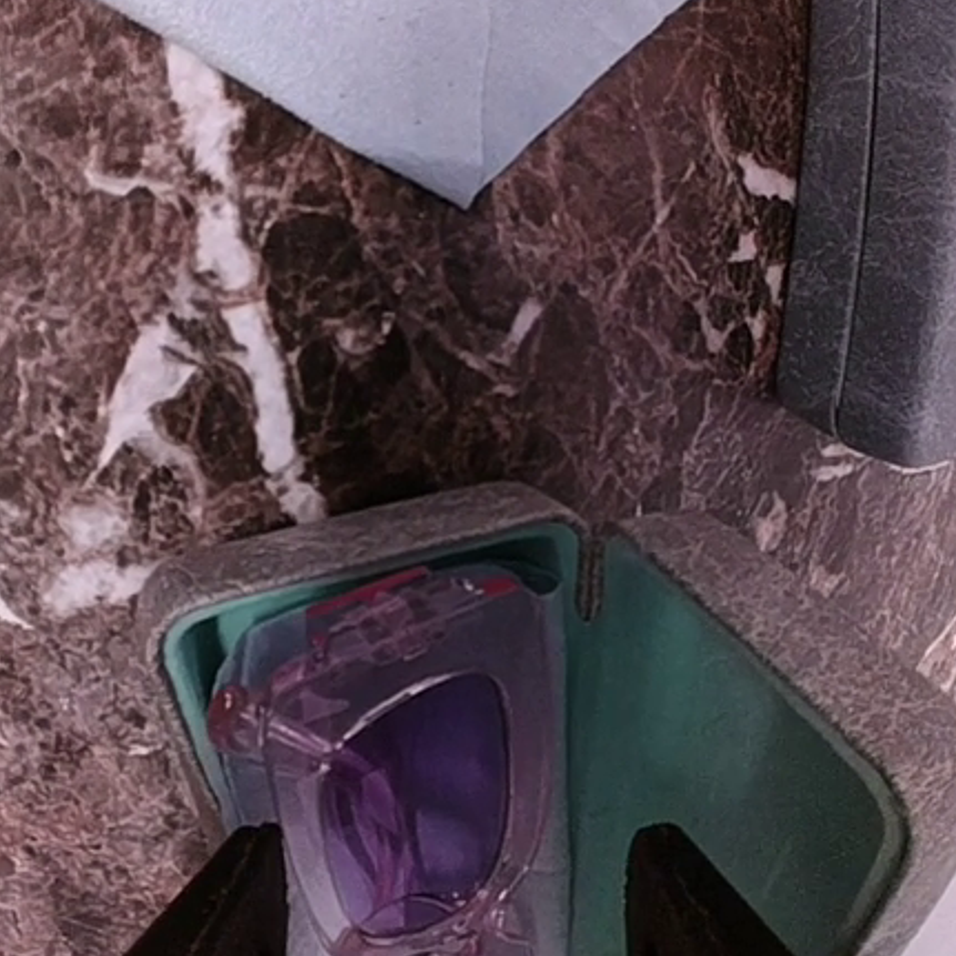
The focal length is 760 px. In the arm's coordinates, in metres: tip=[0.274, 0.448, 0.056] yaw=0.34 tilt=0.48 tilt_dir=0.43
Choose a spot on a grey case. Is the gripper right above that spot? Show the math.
Grey case: at (941, 171)
Going straight down, the gripper lands at: (418, 808)
Gap right in the picture ≈ 0.091 m
Gap up in the picture ≈ 0.091 m
Picture right, in the arm's axes = (cos(yaw), sin(yaw)) = (cos(0.34), sin(0.34)) = (0.943, 0.333)
Picture up, in the arm's axes = (-sin(yaw), cos(yaw)) = (-0.333, 0.943)
Move = gap right × picture right + gap up × picture up = 0.091 × (0.943, 0.333) + 0.091 × (-0.333, 0.943) = (0.056, 0.116) m
New position = tip + move = (0.274, 0.448) + (0.056, 0.116) = (0.330, 0.564) m
Distance to move = √(0.056² + 0.116²) = 0.129 m
Lined up (within 0.02 m)? 0.129 ≥ 0.02, so no
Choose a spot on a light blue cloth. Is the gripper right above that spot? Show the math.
Light blue cloth: at (433, 56)
Going straight down, the gripper lands at: (418, 808)
Gap right in the picture ≈ 0.015 m
Gap up in the picture ≈ 0.100 m
Picture right, in the arm's axes = (cos(yaw), sin(yaw)) = (cos(0.34), sin(0.34)) = (0.943, 0.333)
Picture up, in the arm's axes = (-sin(yaw), cos(yaw)) = (-0.333, 0.943)
Move = gap right × picture right + gap up × picture up = 0.015 × (0.943, 0.333) + 0.100 × (-0.333, 0.943) = (-0.019, 0.099) m
New position = tip + move = (0.274, 0.448) + (-0.019, 0.099) = (0.255, 0.547) m
Distance to move = √((-0.019)² + 0.099²) = 0.101 m
Lined up (within 0.02 m)? 0.101 ≥ 0.02, so no
